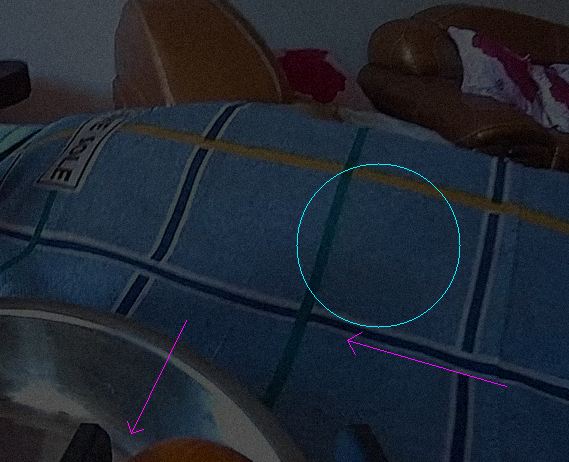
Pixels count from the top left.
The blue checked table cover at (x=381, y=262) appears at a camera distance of 9.4 in.
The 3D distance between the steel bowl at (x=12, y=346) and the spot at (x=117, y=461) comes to 2.3 in.
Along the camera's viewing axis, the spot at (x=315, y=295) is 9.3 in out.
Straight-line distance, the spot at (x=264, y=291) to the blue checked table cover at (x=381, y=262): 2.2 in.
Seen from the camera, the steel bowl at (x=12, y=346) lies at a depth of 6.6 in.
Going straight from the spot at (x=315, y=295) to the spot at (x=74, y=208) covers 5.4 in.
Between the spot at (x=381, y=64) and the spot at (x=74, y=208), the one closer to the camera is the spot at (x=74, y=208).
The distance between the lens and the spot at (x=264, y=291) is 9.4 in.
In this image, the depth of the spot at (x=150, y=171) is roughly 10.7 in.
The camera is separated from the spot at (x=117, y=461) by 6.1 in.
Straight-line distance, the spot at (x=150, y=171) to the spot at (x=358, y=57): 95.0 in.
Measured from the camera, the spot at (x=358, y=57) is 97.9 in away.
